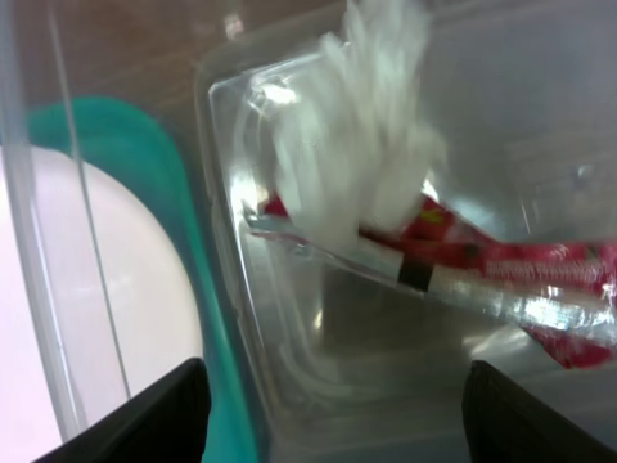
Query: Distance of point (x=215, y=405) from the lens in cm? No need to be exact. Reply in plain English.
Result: Estimated at 19 cm.
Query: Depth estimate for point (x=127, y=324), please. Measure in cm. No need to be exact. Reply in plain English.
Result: About 20 cm from the camera.
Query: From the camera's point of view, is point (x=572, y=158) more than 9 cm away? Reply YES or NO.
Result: YES
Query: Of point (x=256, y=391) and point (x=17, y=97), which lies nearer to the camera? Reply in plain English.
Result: That's point (x=256, y=391).
